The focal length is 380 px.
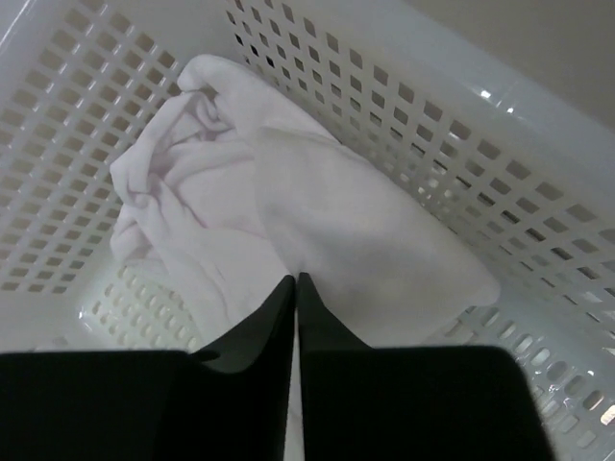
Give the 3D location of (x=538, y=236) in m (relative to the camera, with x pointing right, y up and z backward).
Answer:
(0.082, -0.001, -0.134)

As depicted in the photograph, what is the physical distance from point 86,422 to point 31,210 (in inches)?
8.02

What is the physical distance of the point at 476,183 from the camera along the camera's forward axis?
131 millimetres

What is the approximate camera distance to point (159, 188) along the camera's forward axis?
228mm

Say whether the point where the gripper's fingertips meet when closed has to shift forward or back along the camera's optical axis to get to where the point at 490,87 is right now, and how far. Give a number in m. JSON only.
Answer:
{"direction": "back", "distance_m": 0.051}

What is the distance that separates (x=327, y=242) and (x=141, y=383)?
12.2 cm

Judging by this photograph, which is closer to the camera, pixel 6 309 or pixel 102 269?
pixel 6 309

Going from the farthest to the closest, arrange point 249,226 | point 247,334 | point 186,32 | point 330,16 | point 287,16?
point 249,226, point 186,32, point 287,16, point 330,16, point 247,334

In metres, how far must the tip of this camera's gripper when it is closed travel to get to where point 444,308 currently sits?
0.06

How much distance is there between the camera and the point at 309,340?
3.31 inches

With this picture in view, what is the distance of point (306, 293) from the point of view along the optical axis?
4.79 inches

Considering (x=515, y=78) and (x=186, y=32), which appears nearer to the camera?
(x=515, y=78)

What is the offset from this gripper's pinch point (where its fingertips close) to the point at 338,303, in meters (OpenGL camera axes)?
(0.017, -0.010, -0.008)

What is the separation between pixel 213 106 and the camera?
0.22m

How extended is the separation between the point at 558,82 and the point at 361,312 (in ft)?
0.50

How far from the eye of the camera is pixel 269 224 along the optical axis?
16.5 centimetres

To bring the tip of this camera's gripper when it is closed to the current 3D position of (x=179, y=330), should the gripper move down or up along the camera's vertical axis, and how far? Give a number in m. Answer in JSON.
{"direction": "down", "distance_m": 0.040}

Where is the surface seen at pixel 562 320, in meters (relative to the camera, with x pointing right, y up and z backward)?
(0.116, -0.039, -0.170)

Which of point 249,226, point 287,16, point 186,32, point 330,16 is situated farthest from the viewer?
point 249,226

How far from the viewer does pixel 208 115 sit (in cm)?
22.0

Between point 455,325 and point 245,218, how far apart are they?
4.88 inches

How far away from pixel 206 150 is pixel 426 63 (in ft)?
0.49

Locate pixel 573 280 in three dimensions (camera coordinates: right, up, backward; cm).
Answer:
(9.7, -1.7, -13.7)

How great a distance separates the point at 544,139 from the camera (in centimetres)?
9.5

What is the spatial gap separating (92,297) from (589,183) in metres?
0.27

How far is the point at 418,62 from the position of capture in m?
0.10

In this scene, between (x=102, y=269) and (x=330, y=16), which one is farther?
(x=102, y=269)
